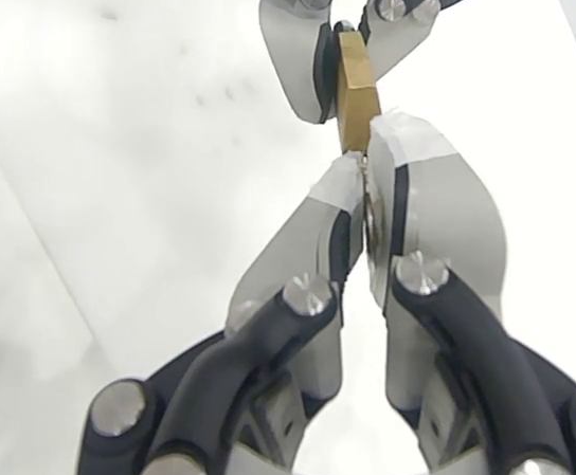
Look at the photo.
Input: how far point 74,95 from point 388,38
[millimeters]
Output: 173
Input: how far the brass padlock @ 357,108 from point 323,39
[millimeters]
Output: 22
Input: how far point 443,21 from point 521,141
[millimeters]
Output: 113
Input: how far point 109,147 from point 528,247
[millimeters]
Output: 295
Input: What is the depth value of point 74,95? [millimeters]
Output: 250
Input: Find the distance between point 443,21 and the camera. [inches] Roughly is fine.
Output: 14
